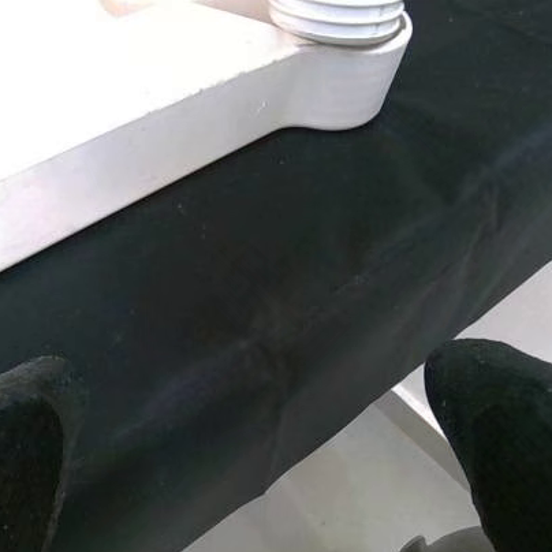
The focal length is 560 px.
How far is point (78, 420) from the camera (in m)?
0.098
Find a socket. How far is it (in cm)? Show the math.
Location: (343, 32)
Endpoints: (269, 12), (403, 12)
Span in the image = 403 - 269 = 134 px
Real span ≈ 5.2 cm
Distance from the camera = focal length × real span / span in the image = 560 × 5.2 / 134 = 21.7 cm
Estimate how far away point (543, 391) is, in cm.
7.7
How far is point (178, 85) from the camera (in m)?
0.197
